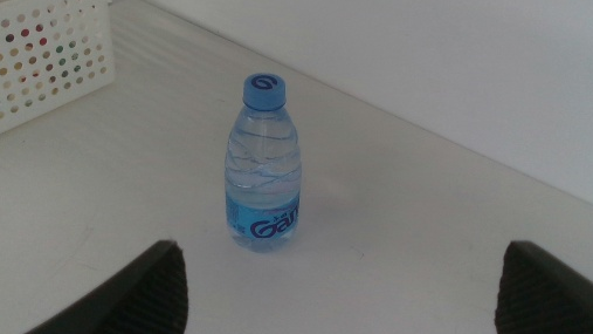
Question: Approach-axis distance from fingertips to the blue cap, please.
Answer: 0.282 m ahead.

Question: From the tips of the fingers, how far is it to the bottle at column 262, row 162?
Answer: The gap is 0.299 m.

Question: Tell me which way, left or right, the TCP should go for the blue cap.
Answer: Easy: left.

